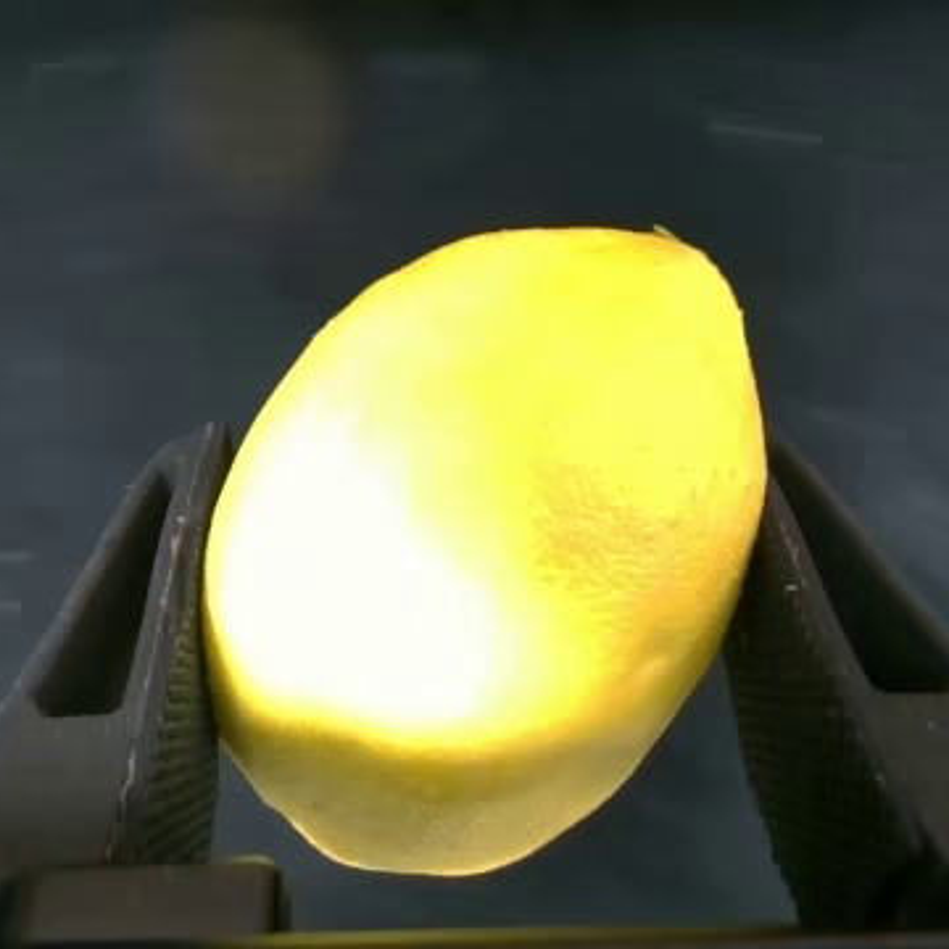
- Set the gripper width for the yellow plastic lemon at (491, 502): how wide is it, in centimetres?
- roughly 6.0cm
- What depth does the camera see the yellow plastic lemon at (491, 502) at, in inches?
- The depth is 3.2in.
